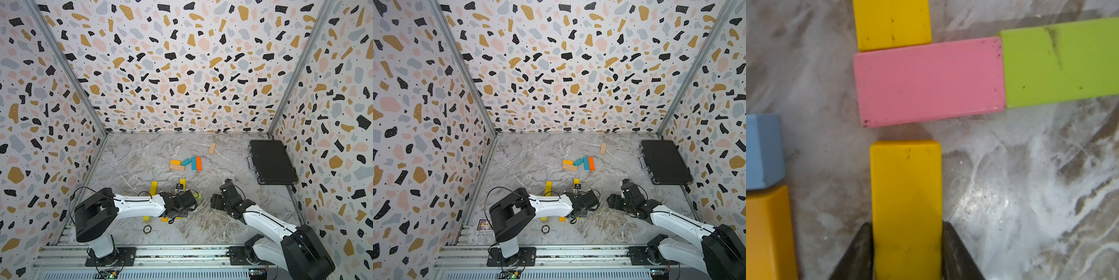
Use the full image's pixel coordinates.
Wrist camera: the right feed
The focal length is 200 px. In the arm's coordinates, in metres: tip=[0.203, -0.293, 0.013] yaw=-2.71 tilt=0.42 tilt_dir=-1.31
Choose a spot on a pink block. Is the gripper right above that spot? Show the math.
Pink block: pixel (929, 81)
Spot straight below the gripper: (907, 232)
Offset right in the image ≈ 0.008 m
Offset up in the image ≈ 0.067 m
Image right, in the arm's axes = (cos(yaw), sin(yaw)) = (cos(-2.71), sin(-2.71)) = (-0.908, -0.418)
Image up, in the arm's axes = (-sin(yaw), cos(yaw)) = (0.418, -0.908)
Move = offset right × image right + offset up × image up = 0.008 × (-0.908, -0.418) + 0.067 × (0.418, -0.908) = (0.021, -0.064) m
Goal = tip + move = (0.203, -0.293) + (0.021, -0.064) = (0.224, -0.357) m
Distance to move = √(0.021² + (-0.064)²) = 0.067 m
Lined up (within 0.02 m)? 0.067 ≥ 0.02, so no
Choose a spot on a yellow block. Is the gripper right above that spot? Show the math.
Yellow block: pixel (906, 182)
Spot straight below the gripper: (907, 232)
Offset right in the image ≈ -0.002 m
Offset up in the image ≈ 0.029 m
Image right, in the arm's axes = (cos(yaw), sin(yaw)) = (cos(-2.71), sin(-2.71)) = (-0.908, -0.418)
Image up, in the arm's axes = (-sin(yaw), cos(yaw)) = (0.418, -0.908)
Move = offset right × image right + offset up × image up = -0.002 × (-0.908, -0.418) + 0.029 × (0.418, -0.908) = (0.014, -0.025) m
Goal = tip + move = (0.203, -0.293) + (0.014, -0.025) = (0.217, -0.318) m
Distance to move = √(0.014² + (-0.025)²) = 0.029 m
Lined up (within 0.02 m)? 0.029 ≥ 0.02, so no
